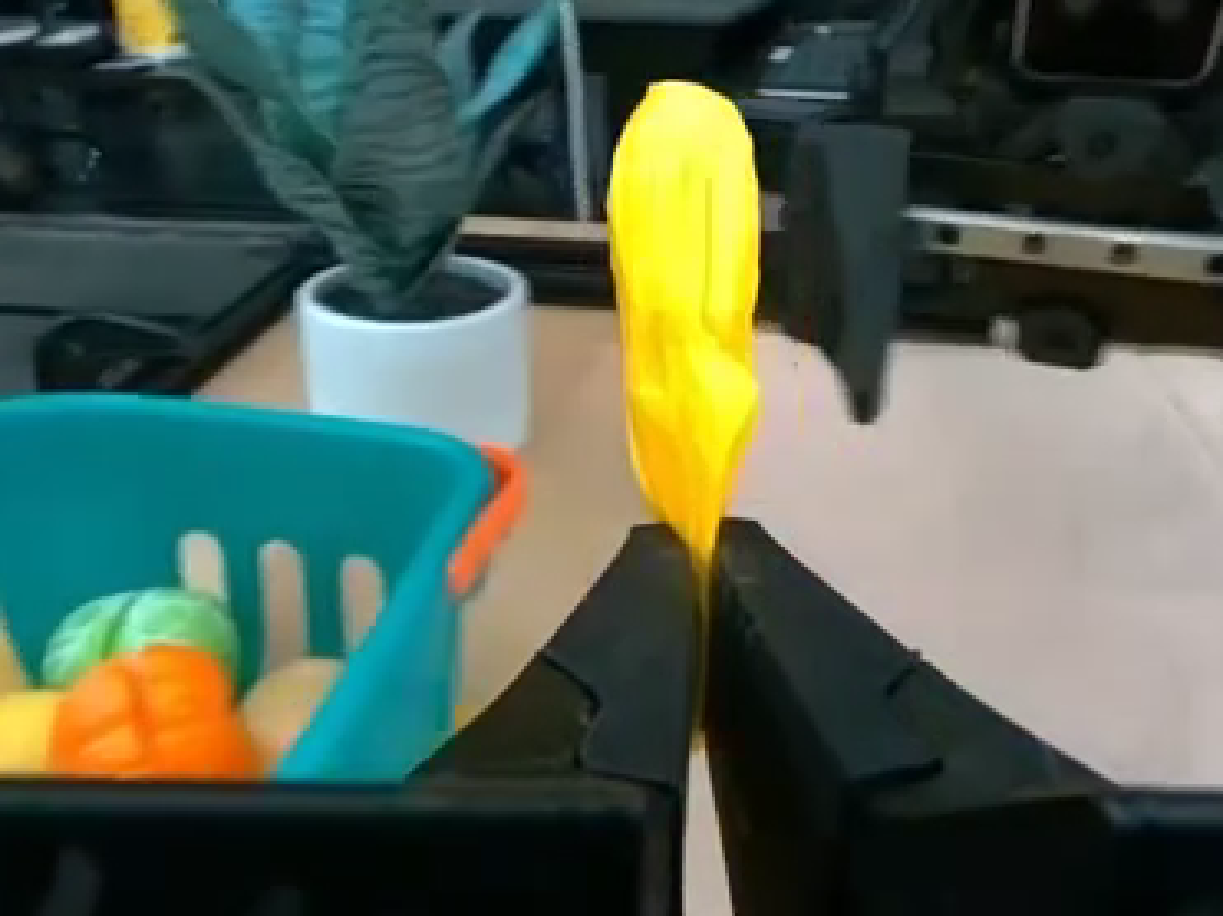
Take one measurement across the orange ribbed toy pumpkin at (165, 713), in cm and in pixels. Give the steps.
Physical size ≈ 3.7 cm
Edge pixels: (57, 713), (235, 713)
Size in pixels = 235 - 57 = 178 px
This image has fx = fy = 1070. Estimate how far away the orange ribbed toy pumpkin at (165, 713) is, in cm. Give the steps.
Distance = focal length · physical size / size in pixels = 1070 · 3.7 / 178 = 22.2 cm
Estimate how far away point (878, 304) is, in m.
0.25
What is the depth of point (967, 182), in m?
0.27
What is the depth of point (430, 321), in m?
0.46
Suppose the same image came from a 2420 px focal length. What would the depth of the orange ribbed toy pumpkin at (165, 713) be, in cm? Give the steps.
Distance = focal length · physical size / size in pixels = 2420 · 3.7 / 178 = 50.3 cm
